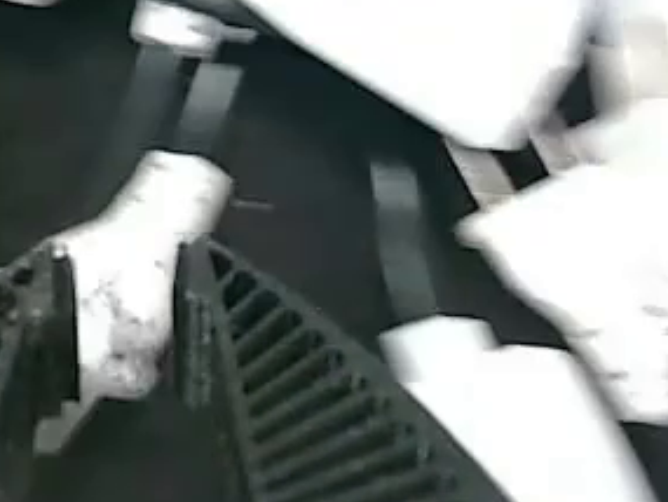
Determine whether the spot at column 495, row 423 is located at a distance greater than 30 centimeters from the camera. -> No
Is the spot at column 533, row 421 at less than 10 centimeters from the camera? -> No
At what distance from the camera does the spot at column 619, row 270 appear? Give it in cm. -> 16.9
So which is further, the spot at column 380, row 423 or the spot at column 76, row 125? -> spot at column 76, row 125
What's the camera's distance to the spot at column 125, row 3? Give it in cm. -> 18.0
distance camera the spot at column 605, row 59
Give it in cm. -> 18.8
